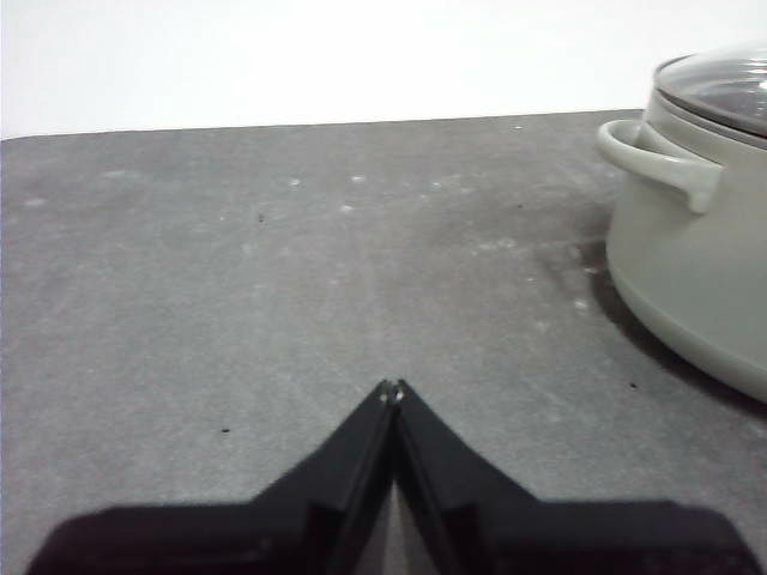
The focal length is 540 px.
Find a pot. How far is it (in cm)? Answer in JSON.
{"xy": [695, 264], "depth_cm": 26.7}
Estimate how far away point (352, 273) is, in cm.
39.9
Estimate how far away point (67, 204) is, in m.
0.497
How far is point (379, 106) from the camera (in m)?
0.730
